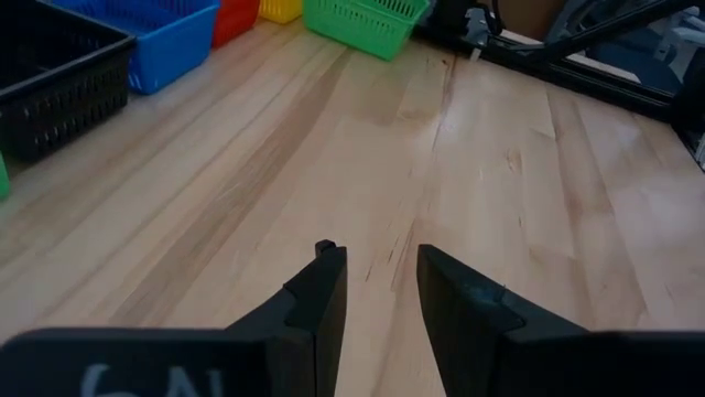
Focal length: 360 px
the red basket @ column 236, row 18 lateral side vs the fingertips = left
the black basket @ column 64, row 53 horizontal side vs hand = left
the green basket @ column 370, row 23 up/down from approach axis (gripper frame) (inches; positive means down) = -5
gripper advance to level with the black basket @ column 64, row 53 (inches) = 9
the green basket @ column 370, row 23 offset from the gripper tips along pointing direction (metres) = 0.41
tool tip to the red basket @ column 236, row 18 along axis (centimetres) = 37
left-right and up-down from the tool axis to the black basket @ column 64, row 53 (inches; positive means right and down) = (-10, -3)
